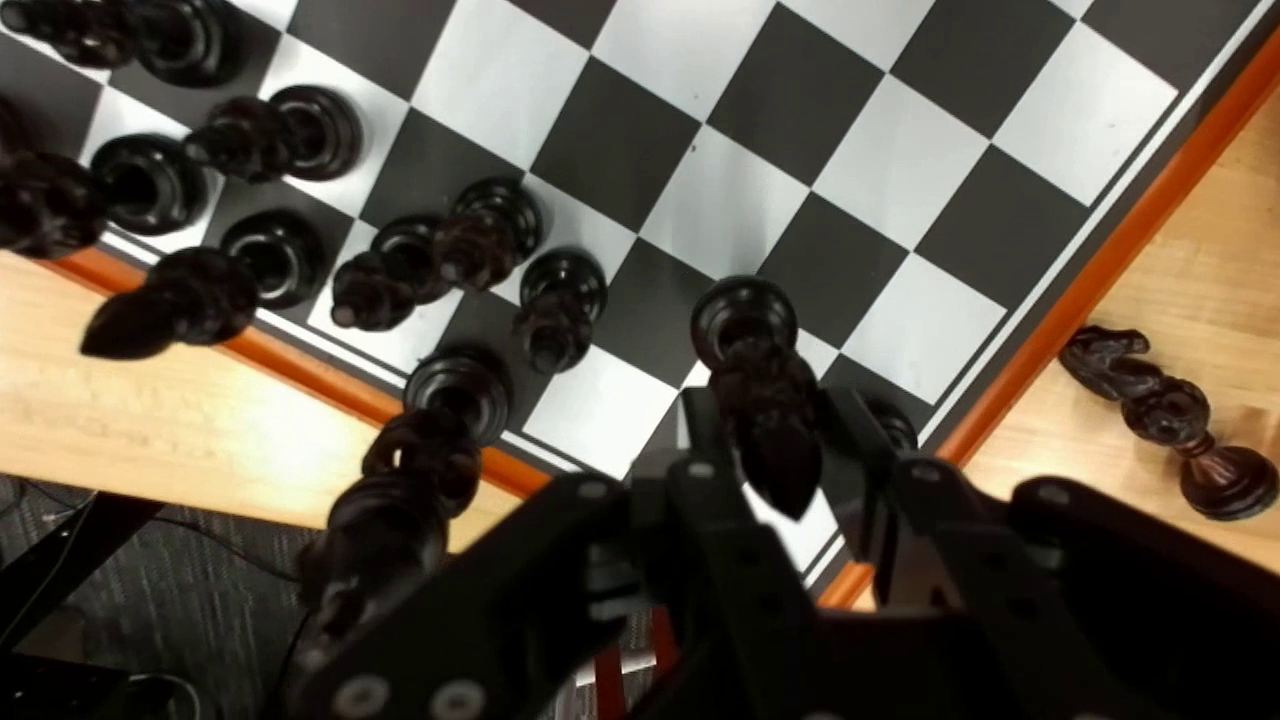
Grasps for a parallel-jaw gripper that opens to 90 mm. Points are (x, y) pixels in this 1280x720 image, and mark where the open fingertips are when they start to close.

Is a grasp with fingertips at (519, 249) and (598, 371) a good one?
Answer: No

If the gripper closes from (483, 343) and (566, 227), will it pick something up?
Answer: No

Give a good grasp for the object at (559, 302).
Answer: [[519, 367], [603, 254]]

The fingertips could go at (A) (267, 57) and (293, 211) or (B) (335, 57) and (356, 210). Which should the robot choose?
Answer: A

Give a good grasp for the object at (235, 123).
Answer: [[224, 71], [323, 198]]

